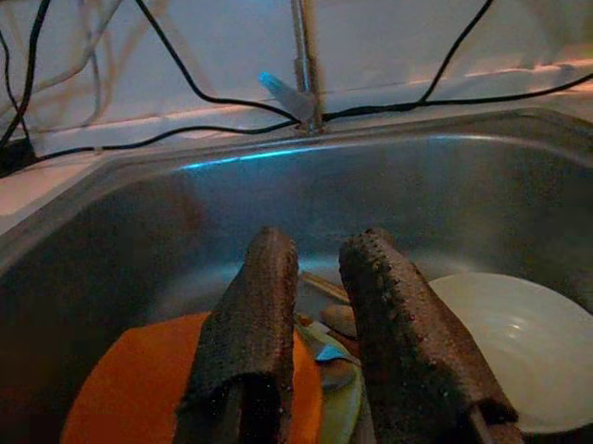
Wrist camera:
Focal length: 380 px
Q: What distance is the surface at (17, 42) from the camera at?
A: I'd estimate 0.453 metres.
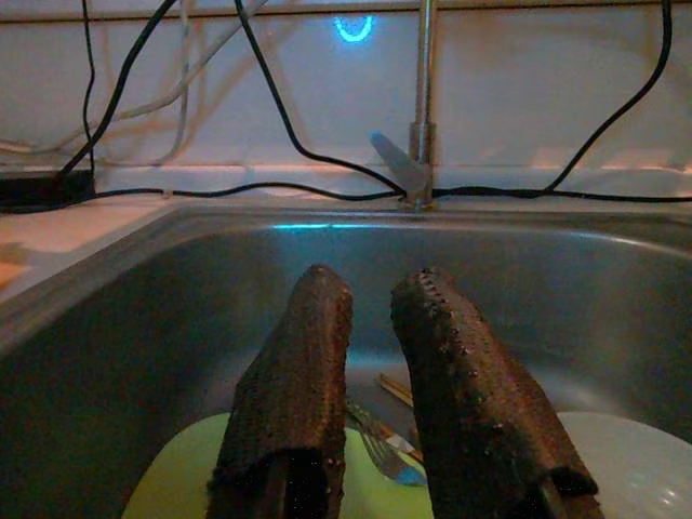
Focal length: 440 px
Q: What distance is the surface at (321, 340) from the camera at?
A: I'd estimate 0.072 metres.
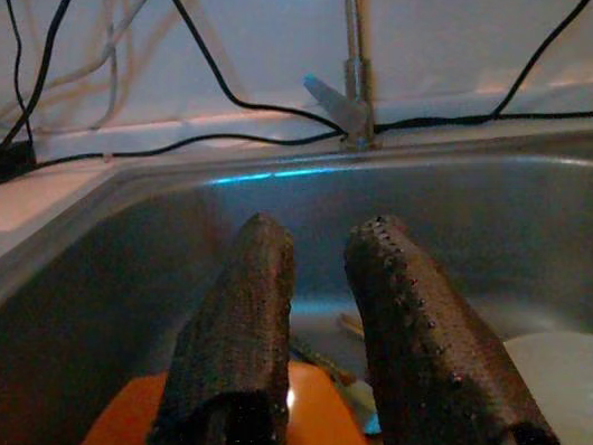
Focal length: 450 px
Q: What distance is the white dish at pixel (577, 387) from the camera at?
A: I'd estimate 0.329 metres.
